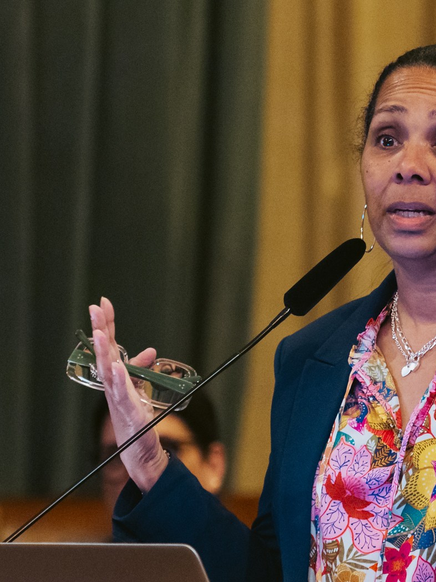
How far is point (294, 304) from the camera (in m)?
4.701
